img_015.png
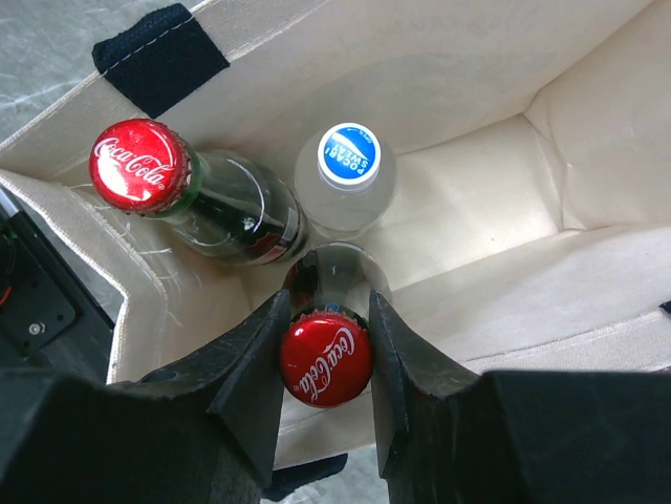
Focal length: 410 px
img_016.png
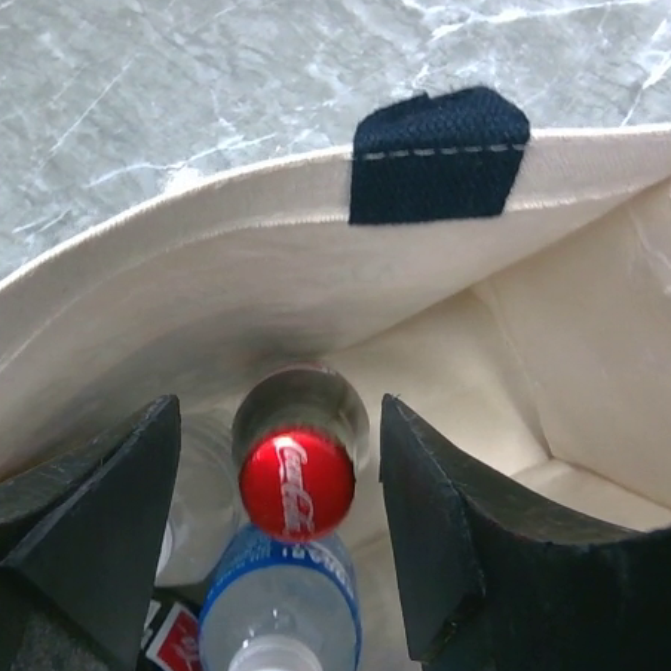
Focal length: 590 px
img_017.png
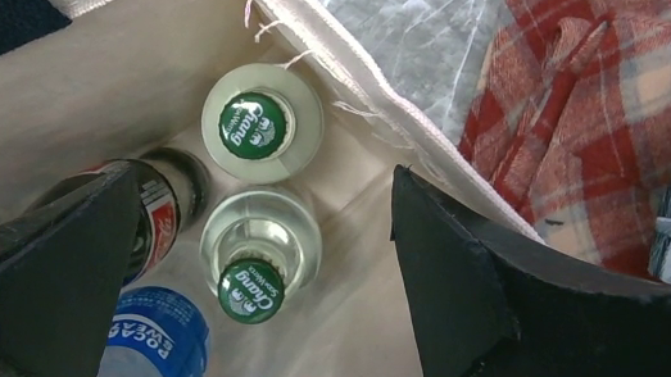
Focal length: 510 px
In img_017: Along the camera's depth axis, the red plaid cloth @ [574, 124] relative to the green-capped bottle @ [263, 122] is farther.
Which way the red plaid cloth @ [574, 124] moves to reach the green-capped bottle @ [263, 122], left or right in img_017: left.
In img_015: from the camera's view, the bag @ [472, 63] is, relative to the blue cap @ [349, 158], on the right.
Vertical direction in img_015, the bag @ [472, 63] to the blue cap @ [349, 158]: down.
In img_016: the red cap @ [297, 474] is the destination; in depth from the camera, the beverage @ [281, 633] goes closer
